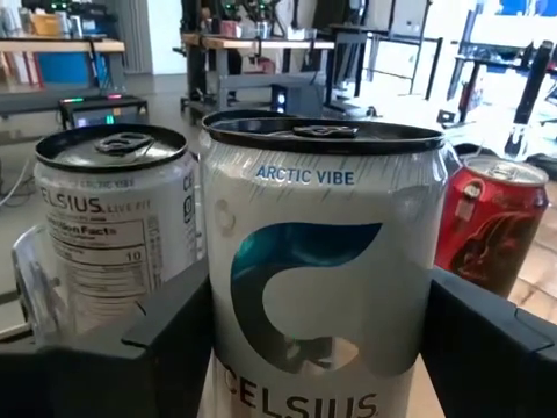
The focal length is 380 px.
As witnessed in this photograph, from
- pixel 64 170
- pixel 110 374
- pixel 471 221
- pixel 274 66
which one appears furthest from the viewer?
pixel 274 66

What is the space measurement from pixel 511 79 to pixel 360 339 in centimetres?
494.9

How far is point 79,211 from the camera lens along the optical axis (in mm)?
126

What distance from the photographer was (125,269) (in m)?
0.14

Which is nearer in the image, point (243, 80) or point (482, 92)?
point (243, 80)

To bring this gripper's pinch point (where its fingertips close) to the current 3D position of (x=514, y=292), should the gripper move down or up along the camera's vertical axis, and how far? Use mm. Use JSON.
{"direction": "down", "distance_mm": 55}

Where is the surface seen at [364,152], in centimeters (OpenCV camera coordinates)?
(1.5, -1.0, 6.6)

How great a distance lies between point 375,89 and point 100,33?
359.1 centimetres

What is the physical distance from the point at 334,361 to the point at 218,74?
3.24 m

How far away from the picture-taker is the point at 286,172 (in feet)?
0.22

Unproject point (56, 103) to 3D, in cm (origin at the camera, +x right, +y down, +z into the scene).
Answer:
(-134.6, -63.6, 226.9)

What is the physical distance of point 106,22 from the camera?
2.56 metres

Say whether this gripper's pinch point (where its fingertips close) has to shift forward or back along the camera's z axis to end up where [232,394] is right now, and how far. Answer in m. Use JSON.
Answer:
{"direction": "back", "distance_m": 0.022}

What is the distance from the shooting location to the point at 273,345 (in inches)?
2.99

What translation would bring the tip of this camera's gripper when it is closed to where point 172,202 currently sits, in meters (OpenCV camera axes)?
(-0.050, -0.022, 0.030)

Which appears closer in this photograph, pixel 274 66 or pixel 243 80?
pixel 243 80

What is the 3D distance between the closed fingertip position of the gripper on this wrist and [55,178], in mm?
91

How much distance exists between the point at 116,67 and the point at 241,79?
1.07 metres

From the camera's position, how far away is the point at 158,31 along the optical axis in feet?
14.82

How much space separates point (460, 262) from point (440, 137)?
0.23m

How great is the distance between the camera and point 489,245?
0.26 meters

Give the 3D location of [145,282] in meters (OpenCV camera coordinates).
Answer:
(-0.051, 0.028, 0.144)

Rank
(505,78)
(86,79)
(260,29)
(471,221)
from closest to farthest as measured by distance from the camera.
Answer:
1. (471,221)
2. (86,79)
3. (260,29)
4. (505,78)

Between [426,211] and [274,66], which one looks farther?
[274,66]

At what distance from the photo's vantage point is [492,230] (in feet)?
0.83

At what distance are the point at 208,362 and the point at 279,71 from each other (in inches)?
155.94

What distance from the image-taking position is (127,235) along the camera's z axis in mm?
132
